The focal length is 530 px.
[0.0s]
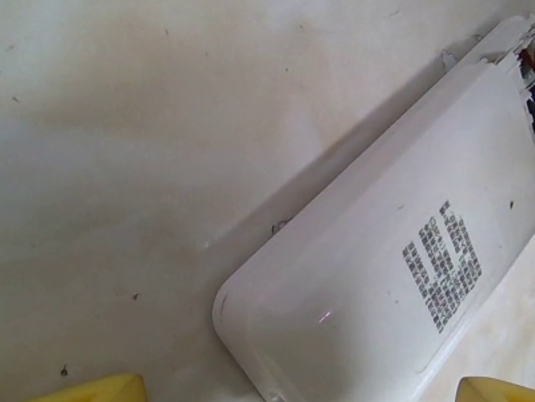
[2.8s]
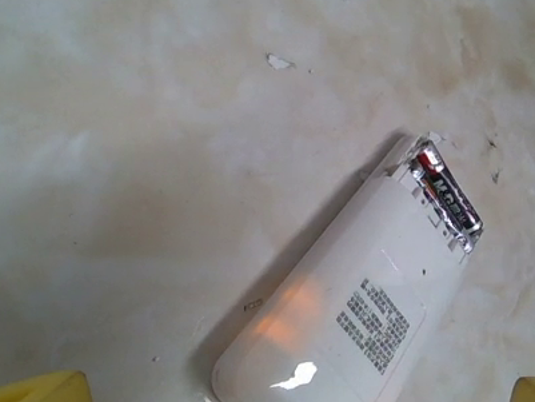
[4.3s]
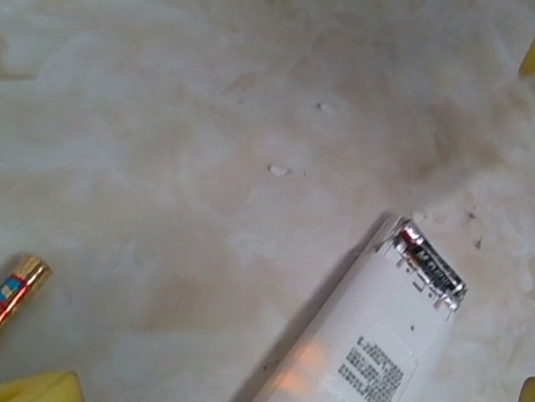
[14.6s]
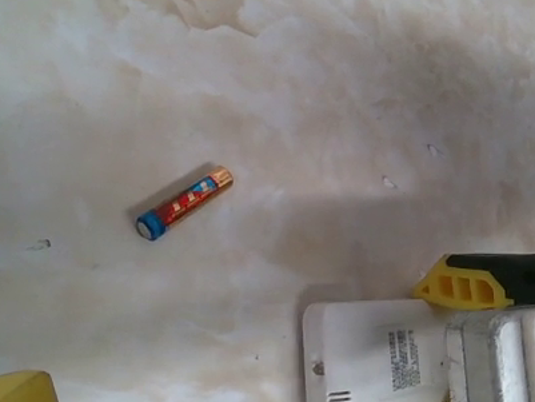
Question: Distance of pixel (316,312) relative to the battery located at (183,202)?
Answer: 3.0 in

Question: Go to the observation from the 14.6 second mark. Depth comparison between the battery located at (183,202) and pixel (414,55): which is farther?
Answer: pixel (414,55)

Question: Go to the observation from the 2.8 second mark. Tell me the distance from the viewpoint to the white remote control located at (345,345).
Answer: 6.2 in

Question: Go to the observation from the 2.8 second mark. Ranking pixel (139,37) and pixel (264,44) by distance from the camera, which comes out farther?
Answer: pixel (264,44)

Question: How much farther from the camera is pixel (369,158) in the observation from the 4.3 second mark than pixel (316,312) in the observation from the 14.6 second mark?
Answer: 1.9 in

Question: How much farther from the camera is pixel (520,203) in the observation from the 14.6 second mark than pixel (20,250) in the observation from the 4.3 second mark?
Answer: 7.6 in

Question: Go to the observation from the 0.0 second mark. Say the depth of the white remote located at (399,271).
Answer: 4.2 in

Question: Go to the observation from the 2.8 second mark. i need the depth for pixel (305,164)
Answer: 7.3 in

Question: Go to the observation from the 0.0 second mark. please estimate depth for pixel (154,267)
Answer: 3.8 in

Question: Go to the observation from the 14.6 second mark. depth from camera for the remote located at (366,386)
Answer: 8.7 in

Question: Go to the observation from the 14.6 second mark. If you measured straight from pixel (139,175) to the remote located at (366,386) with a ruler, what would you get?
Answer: 5.0 in

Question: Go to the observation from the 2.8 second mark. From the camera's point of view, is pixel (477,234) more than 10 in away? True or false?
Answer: false

